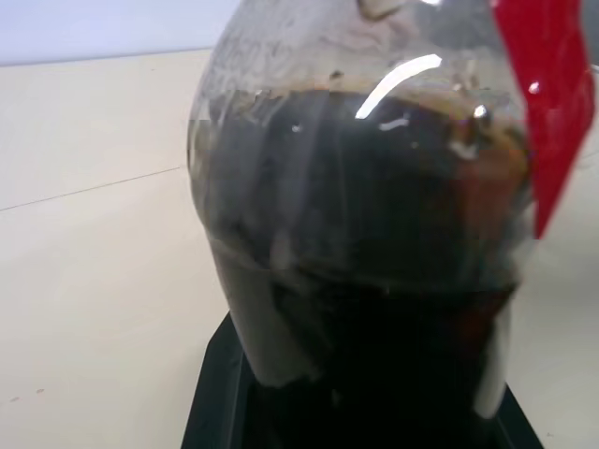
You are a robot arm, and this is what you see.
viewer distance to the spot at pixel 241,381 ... 6 cm
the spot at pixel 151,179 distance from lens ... 25 cm
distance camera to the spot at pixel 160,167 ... 26 cm
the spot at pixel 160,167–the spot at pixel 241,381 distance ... 23 cm
